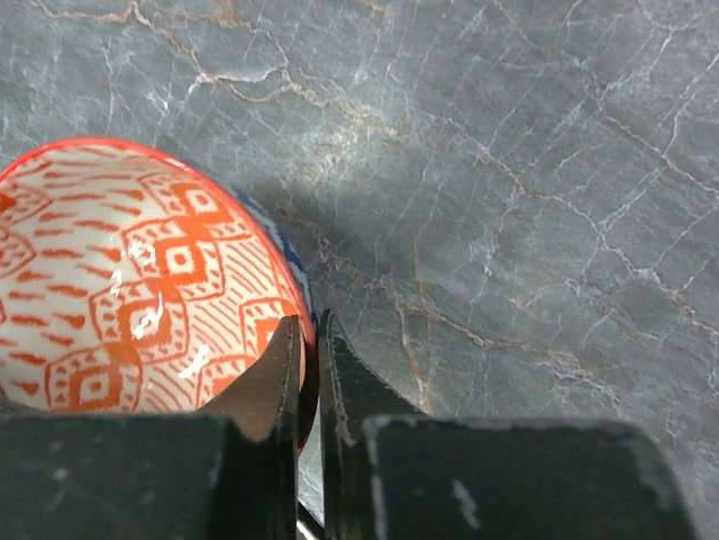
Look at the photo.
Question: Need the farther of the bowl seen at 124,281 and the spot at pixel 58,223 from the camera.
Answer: The bowl seen at 124,281

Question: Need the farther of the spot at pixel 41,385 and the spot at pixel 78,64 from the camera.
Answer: The spot at pixel 78,64

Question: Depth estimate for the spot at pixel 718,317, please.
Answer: 16.9 cm

